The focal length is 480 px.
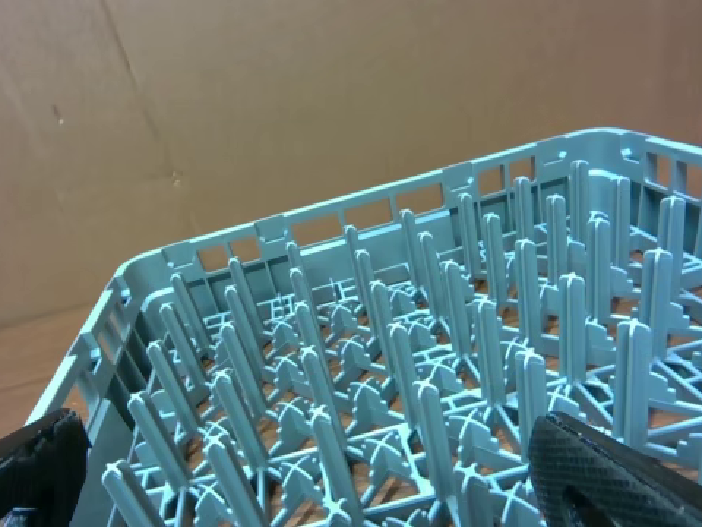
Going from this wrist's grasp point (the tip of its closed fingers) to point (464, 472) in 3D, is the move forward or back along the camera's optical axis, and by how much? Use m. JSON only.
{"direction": "forward", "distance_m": 0.158}

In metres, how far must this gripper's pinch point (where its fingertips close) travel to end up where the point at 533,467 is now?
0.046

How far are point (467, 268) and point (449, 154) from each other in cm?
18.8

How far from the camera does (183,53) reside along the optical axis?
506 millimetres

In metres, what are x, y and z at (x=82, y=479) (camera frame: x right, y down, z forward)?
(-0.054, 0.044, 0.091)

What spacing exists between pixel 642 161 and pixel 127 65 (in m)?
0.519

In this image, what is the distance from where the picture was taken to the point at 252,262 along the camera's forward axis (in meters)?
0.459

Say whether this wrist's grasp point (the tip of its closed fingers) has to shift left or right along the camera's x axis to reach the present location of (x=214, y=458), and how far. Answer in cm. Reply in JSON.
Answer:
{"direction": "left", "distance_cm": 5.4}

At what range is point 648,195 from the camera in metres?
0.429

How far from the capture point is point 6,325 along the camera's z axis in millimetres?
621

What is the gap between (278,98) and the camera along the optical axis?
541 mm

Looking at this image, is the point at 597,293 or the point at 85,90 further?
the point at 85,90

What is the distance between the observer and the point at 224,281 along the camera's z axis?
0.464 m

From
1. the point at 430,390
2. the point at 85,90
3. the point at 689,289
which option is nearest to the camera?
the point at 430,390

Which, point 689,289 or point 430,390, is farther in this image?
point 689,289

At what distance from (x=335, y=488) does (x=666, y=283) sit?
23.3 cm

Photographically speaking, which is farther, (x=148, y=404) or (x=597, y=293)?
(x=597, y=293)

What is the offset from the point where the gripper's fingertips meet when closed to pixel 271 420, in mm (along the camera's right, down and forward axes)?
(-50, 82, 252)

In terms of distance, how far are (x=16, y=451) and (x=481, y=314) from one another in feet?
0.809

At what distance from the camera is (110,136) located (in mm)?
534

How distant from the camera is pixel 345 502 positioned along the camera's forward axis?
0.793 ft

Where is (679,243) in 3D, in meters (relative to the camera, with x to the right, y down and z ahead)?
(0.250, -0.015, 0.385)

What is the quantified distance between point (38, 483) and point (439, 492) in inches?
8.65

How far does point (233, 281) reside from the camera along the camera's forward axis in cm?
45.8

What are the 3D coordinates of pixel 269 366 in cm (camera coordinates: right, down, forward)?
(-6.8, 8.5, 38.9)

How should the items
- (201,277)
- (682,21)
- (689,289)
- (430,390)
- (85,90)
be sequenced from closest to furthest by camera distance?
(430,390) → (689,289) → (201,277) → (85,90) → (682,21)

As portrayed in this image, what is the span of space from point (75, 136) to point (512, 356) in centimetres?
52.1
